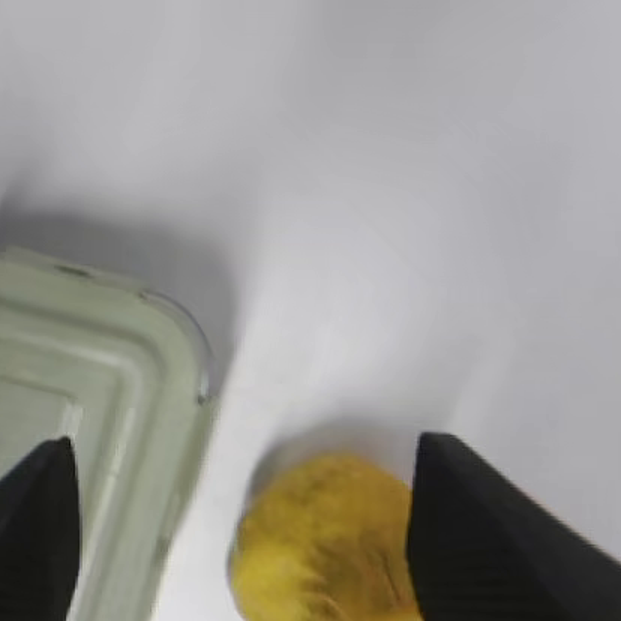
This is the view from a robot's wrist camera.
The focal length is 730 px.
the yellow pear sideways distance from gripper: Right: 27 millimeters.
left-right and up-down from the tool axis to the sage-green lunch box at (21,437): Left: 67 millimeters and down: 52 millimeters.
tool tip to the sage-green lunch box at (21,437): 130 millimeters.
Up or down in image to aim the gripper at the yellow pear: Down.
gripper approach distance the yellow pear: 84 millimeters.
